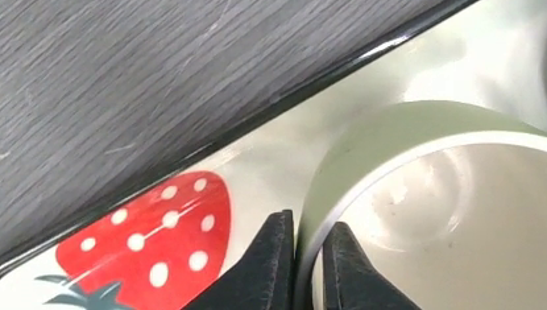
Between the point at [357, 218] and the point at [77, 141], which is at greater depth? The point at [77, 141]
I'd like the distance from the camera to the point at [133, 282]. 23.1 centimetres
Find the real distance, not the image one, between the point at [77, 141] and the point at [332, 198]. 14.3 centimetres
what depth is the point at [411, 220] at 20.3 centimetres
Camera distance of the point at [125, 275]? 23.0 centimetres
